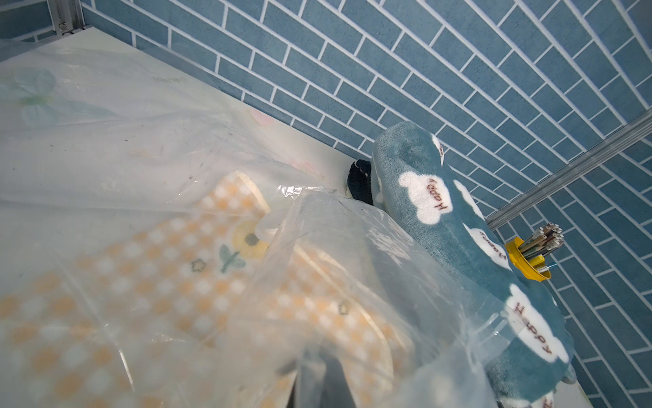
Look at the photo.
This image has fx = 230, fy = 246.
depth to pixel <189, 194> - 30.0cm
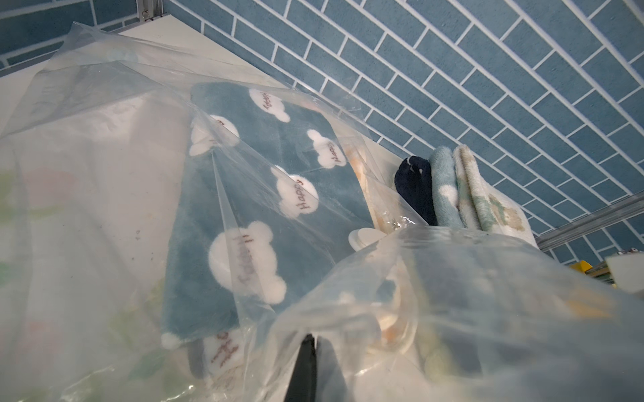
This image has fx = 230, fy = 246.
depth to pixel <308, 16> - 42.5cm
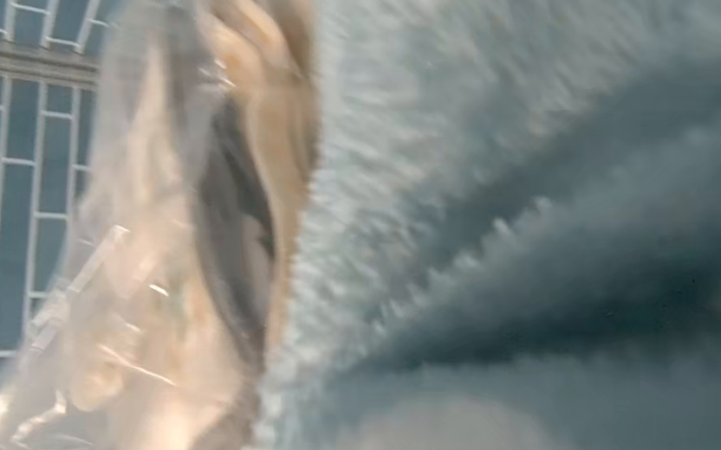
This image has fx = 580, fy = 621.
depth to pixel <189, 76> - 38.0cm
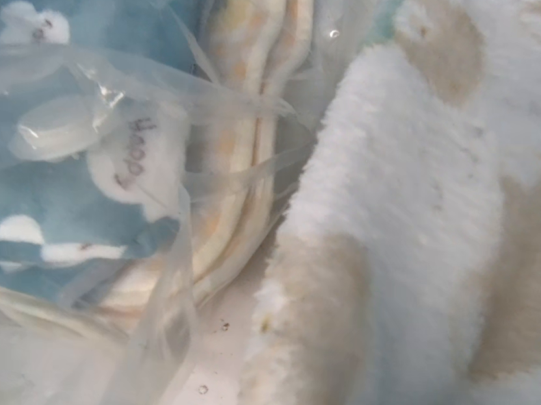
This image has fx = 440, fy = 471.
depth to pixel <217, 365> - 24.9cm
